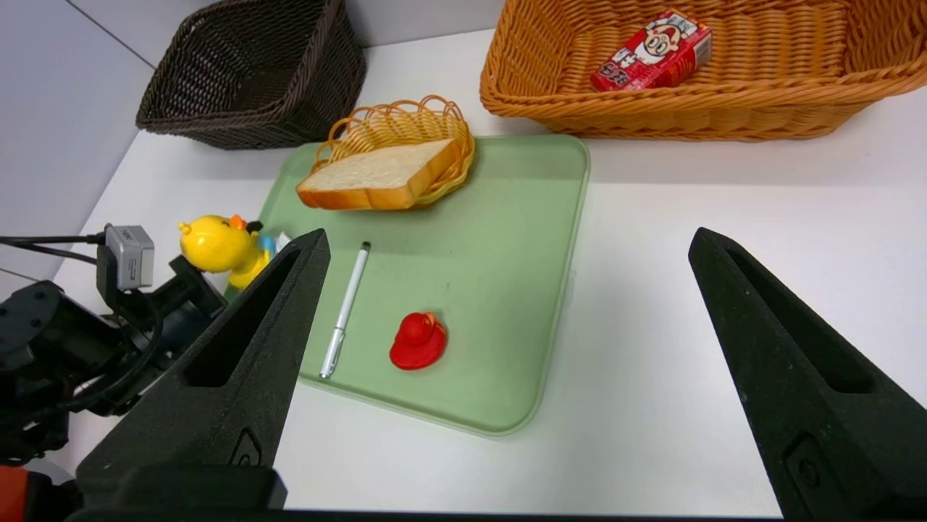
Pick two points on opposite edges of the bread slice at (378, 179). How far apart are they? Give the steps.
Real size ≈ 13.4 cm
Opposite edges: (297, 190), (445, 171)
Size in the image = √((445 − 297)² + (190 − 171)²) = 149 px
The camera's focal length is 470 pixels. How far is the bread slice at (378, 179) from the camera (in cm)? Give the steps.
Distance = focal length × real size ÷ size in the image = 470 × 13.4 ÷ 149 = 42.3 cm
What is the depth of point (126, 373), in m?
0.40
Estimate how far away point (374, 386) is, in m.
0.41
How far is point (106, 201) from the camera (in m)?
0.76
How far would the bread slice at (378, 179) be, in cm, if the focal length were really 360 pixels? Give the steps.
Distance = focal length × real size ÷ size in the image = 360 × 13.4 ÷ 149 = 32.4 cm
